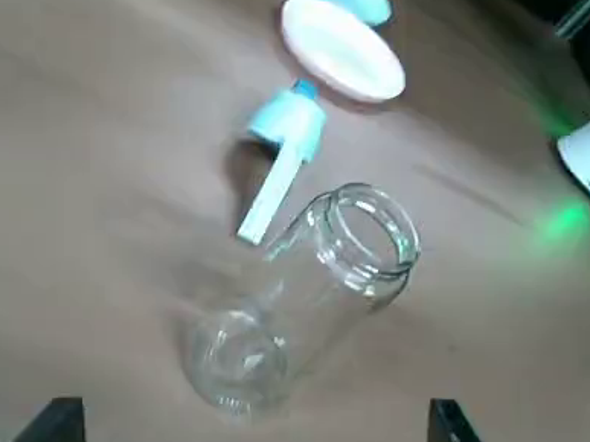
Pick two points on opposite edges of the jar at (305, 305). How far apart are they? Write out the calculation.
Physical size ≈ 6.7 cm
Endpoints: (261, 261), (339, 339)
Size in the image = √((339 - 261)² + (339 - 261)²) = 110 px
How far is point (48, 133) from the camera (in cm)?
44.7
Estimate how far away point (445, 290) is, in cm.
58.8
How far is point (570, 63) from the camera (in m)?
1.34
